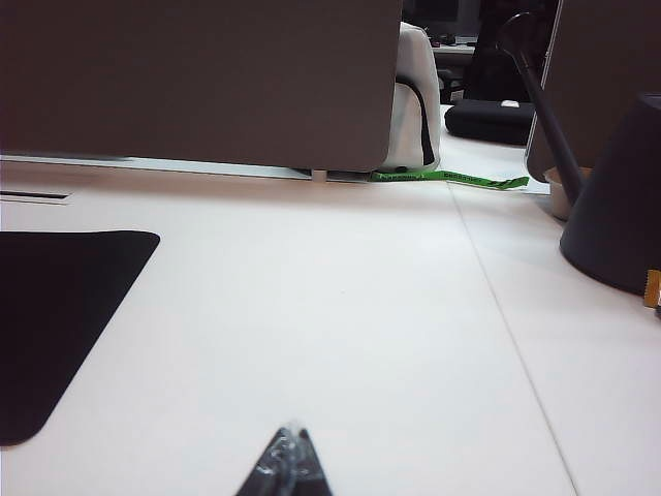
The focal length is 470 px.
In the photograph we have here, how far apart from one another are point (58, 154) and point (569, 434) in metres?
0.77

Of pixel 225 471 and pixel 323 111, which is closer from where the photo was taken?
pixel 225 471

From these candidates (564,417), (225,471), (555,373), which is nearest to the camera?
(225,471)

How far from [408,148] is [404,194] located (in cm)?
9.4

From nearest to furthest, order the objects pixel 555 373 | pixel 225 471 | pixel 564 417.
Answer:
pixel 225 471 → pixel 564 417 → pixel 555 373

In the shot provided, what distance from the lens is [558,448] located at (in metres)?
0.29

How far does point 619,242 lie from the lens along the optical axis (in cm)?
45.9

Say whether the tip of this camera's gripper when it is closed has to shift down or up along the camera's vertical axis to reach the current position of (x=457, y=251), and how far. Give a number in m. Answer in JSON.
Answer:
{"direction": "up", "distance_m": 0.031}

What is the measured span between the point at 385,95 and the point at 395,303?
34.3cm

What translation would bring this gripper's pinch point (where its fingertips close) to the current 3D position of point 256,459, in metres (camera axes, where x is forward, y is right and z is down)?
(0.180, -0.038, 0.087)

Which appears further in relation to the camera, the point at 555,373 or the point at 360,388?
the point at 555,373

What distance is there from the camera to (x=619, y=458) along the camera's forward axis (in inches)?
11.28

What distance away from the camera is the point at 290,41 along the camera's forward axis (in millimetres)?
626

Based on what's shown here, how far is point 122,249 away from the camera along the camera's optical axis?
19.40 inches

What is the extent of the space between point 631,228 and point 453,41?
365.1cm

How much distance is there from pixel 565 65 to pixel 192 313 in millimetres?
553

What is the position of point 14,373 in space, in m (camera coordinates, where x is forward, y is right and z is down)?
(0.327, -0.223, 0.088)

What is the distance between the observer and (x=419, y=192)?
693 millimetres

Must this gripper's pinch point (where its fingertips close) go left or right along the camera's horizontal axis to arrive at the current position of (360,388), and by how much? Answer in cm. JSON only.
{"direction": "right", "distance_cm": 2.6}

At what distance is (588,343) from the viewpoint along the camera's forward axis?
1.270 feet

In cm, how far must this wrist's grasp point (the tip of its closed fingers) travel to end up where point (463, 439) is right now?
23.3

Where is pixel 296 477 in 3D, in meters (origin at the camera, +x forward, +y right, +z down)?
(0.263, -0.022, 0.129)

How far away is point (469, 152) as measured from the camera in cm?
90.1

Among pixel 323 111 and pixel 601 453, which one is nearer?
pixel 601 453

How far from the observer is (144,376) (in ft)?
1.09

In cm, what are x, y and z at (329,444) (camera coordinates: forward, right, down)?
(28.7, -0.4, 12.1)

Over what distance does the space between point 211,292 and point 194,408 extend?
0.14 m
